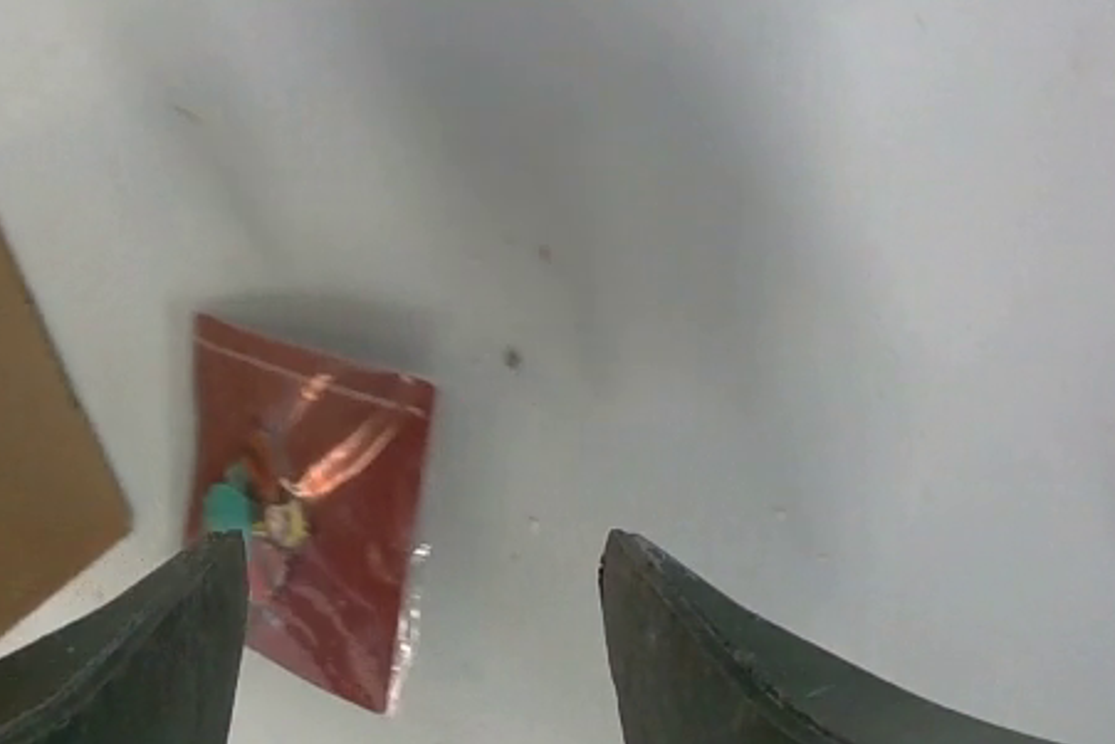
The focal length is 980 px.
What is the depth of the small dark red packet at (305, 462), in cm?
20.6
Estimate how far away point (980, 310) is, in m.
0.154
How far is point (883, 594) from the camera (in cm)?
17.0
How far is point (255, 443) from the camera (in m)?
0.200
